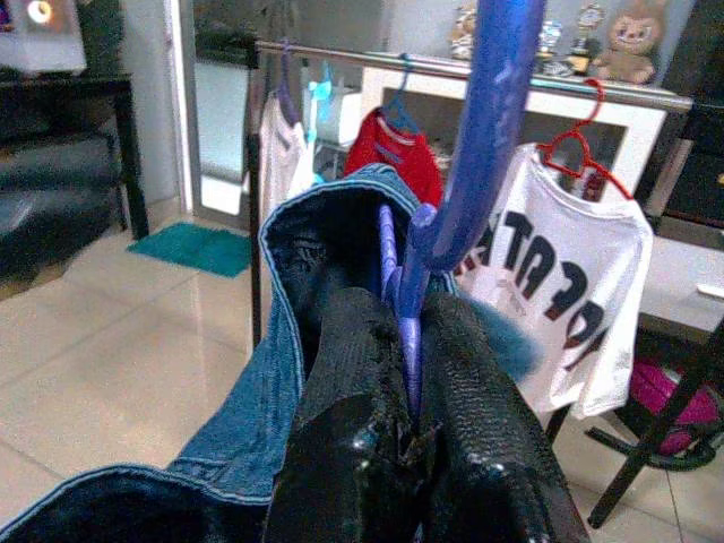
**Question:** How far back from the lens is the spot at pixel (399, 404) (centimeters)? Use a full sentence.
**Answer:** In camera coordinates, the spot at pixel (399, 404) has a depth of 6 centimeters.

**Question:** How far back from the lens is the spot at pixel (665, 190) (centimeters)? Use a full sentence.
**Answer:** In camera coordinates, the spot at pixel (665, 190) has a depth of 61 centimeters.

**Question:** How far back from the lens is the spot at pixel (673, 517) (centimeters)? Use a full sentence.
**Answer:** In camera coordinates, the spot at pixel (673, 517) has a depth of 97 centimeters.

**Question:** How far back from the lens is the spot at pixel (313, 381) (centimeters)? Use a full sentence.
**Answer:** In camera coordinates, the spot at pixel (313, 381) has a depth of 7 centimeters.

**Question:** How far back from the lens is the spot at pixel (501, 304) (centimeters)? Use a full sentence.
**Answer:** In camera coordinates, the spot at pixel (501, 304) has a depth of 79 centimeters.

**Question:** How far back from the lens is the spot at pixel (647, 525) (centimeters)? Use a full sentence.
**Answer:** In camera coordinates, the spot at pixel (647, 525) has a depth of 95 centimeters.

